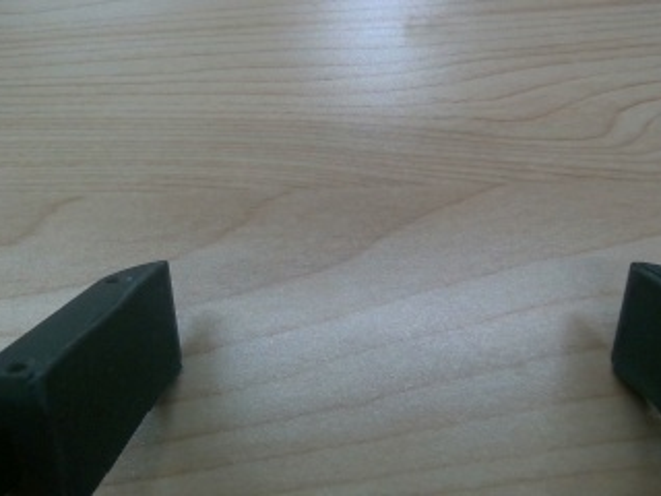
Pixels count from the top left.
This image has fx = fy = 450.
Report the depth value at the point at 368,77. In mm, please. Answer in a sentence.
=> The point at 368,77 appears at a camera distance of 134 millimeters.
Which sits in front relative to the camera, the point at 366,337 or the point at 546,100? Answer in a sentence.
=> In the comparison between the point at 366,337 and the point at 546,100, the closer to the camera is the point at 366,337.
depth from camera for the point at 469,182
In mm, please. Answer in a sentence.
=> From the look of it, the point at 469,182 is 116 millimeters from the camera.
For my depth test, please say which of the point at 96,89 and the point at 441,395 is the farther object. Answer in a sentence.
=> Given the point at 96,89 and the point at 441,395, the farther one from the lens is the point at 96,89.
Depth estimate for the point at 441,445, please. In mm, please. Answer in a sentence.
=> The scene depth at the point at 441,445 is 88 millimeters.
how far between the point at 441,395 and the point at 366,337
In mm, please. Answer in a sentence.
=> The 3D distance between the point at 441,395 and the point at 366,337 comes to 20 millimeters.
